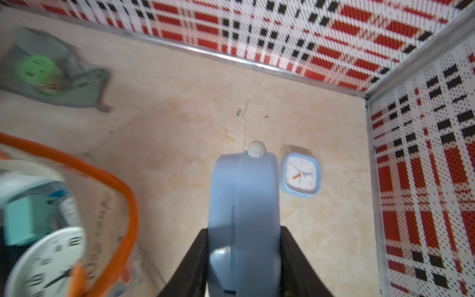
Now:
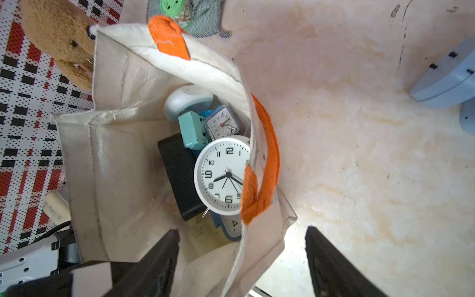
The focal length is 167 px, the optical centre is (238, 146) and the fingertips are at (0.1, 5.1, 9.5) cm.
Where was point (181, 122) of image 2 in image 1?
[11, 210]
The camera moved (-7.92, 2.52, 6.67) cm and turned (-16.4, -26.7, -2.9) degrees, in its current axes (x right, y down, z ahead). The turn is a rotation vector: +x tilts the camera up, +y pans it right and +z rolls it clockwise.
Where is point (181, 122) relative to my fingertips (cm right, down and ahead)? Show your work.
Match in image 1: (11, 210)
Lens distortion: small
With the camera's turn undone = (11, 210) rotated by (16.4, 26.7, 2.9) degrees = (157, 141)
Shift in x = 157 - 181 = -24 px
Pixels from centre = 157 - 238 = -81 px
Depth = (focal length * move right - pixels from centre * move ahead) / shift = (167 * (-7.92) - (-81) * 6.67) / (-24) = (-1322.64 - (-540.27)) / (-24) = -782.37 / (-24) = 32.6 cm
Right of the camera ≈ -11.1 cm
Down from the camera ≈ -4.4 cm
Offset = (right, down, depth) - fingertips = (-11.1, -4.4, 32.6) - (0.1, 5.1, 9.5) = (-11.2, -9.5, 23.1) cm
Between the fingers? no
